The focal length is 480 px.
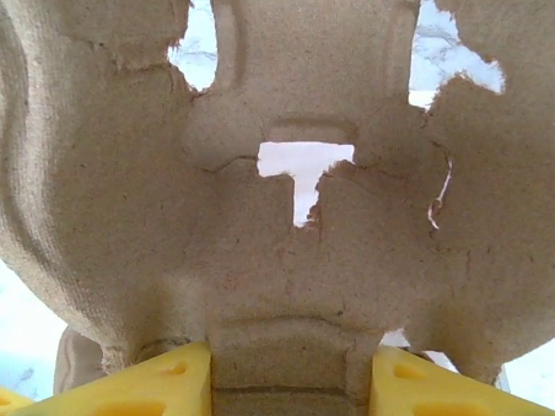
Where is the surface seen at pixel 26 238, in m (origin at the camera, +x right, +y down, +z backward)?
(-0.038, 0.005, -0.074)

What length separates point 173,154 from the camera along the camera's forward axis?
0.089m

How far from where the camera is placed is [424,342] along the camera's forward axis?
91 millimetres

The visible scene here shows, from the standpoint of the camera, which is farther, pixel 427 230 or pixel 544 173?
pixel 427 230

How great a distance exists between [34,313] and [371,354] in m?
0.491

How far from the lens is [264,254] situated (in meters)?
0.092

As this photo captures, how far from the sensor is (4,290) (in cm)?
50.4

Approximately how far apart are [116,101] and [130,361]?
1.87 inches

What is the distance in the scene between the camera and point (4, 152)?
0.067 meters

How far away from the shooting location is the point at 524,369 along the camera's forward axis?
41.2 cm

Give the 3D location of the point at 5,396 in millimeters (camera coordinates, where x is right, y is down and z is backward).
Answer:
(-89, 62, -162)

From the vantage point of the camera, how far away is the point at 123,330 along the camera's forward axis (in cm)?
8.7

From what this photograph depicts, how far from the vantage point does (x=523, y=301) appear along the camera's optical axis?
0.263 ft

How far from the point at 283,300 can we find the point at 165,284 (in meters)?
0.023

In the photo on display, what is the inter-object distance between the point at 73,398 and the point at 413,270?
6.0cm

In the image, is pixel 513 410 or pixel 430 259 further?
pixel 430 259

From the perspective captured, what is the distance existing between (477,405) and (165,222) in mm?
60

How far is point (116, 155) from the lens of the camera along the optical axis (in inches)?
3.14

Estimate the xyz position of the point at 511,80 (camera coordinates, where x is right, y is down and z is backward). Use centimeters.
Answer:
(3.7, -2.0, -7.4)

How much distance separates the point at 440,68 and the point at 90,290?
1.599ft

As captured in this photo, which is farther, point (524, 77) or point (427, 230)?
point (427, 230)
